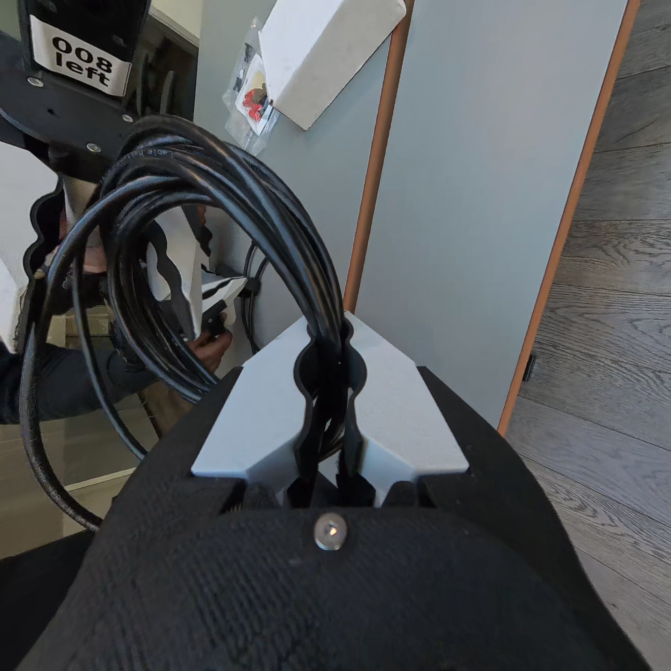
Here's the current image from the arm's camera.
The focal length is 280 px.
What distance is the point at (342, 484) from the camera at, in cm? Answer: 31.2 centimeters
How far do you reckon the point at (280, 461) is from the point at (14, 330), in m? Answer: 0.129 meters
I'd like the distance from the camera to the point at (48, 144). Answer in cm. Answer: 14.5 centimeters
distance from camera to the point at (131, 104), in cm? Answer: 260.8 centimeters
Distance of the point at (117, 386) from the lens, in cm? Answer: 41.0 centimeters
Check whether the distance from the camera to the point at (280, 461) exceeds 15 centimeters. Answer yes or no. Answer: no
